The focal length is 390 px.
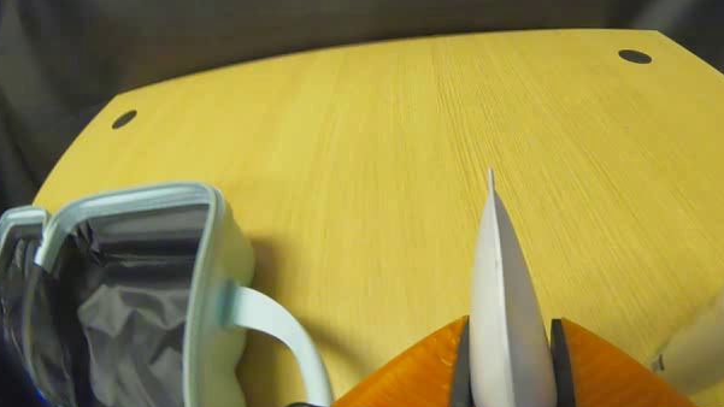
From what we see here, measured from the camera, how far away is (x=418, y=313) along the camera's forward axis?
0.815ft

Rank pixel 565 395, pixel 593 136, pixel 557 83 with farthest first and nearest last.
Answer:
pixel 557 83
pixel 593 136
pixel 565 395

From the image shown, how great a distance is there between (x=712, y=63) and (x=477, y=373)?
802 mm

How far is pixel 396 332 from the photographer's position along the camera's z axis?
242mm

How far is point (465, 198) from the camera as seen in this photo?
31.0 cm

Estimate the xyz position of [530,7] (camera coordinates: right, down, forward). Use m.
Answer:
(0.252, -0.373, 0.518)

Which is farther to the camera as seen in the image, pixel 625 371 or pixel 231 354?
pixel 231 354

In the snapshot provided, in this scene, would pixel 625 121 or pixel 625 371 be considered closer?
pixel 625 371

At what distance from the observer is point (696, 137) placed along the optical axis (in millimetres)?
292

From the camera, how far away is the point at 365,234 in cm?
30.7

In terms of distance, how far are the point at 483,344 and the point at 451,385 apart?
1.7 centimetres

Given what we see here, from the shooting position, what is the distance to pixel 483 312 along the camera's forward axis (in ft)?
0.33

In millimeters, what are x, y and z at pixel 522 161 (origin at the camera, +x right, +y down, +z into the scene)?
(144, -43, 325)

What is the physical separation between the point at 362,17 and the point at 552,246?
0.50m

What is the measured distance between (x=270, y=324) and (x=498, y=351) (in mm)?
144

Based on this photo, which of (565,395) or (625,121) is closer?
(565,395)

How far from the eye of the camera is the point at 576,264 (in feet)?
0.79

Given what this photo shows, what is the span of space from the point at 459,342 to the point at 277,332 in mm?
113

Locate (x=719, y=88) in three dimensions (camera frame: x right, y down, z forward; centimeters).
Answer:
(49.1, -18.7, 34.5)

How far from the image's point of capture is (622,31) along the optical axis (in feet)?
1.69

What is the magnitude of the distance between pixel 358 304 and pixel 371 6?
0.51 metres

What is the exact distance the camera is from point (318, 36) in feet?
1.93

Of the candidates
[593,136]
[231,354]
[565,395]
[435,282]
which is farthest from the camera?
[593,136]
